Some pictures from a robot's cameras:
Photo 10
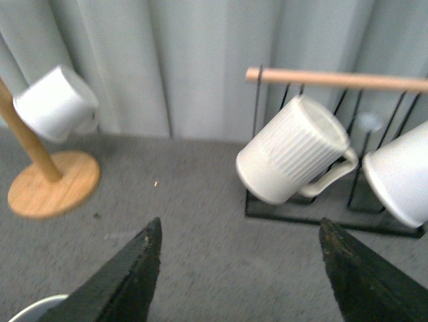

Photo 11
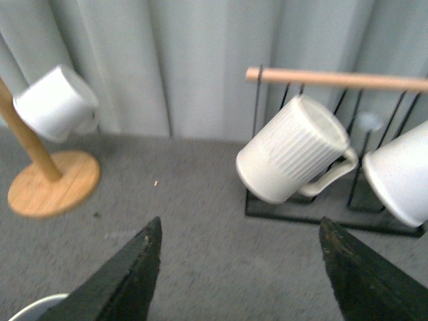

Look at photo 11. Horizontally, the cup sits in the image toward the right.
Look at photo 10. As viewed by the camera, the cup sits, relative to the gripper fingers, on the right.
